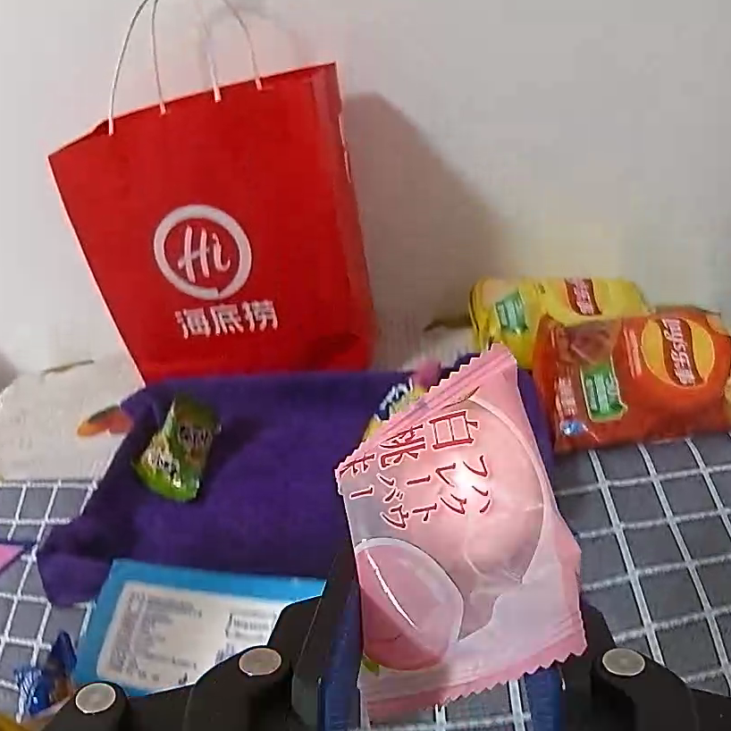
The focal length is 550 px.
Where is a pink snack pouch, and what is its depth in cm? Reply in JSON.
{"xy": [467, 558], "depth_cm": 9.4}
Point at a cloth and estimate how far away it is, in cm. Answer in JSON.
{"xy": [269, 513], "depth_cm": 38.9}
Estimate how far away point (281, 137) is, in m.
0.336
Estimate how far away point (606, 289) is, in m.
0.496
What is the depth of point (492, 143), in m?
0.469
